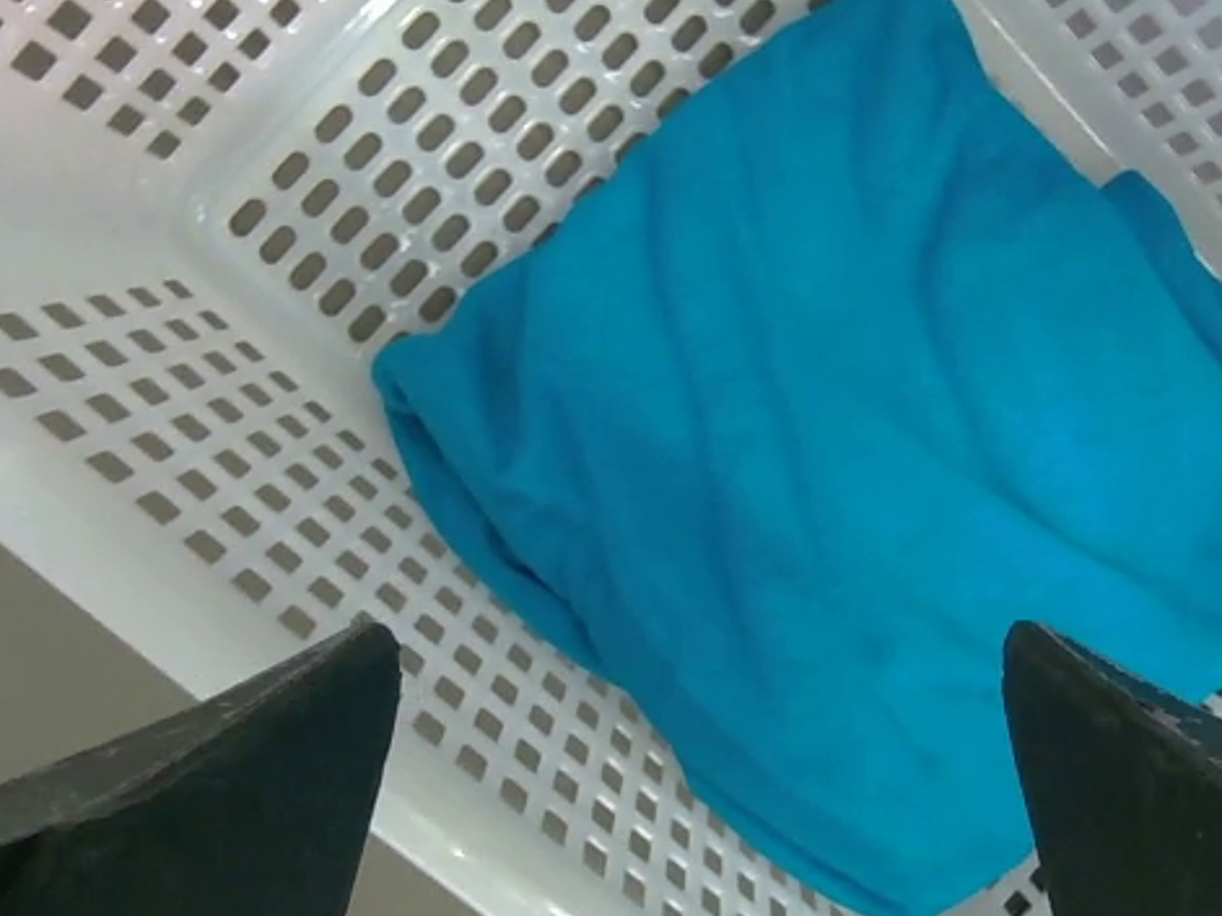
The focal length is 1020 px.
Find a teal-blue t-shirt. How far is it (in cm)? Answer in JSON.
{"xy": [857, 419], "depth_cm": 24.0}
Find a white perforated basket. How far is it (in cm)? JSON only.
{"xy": [208, 208], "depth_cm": 24.8}
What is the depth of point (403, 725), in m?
0.189
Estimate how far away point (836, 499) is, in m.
0.236
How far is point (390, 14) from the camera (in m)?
0.250
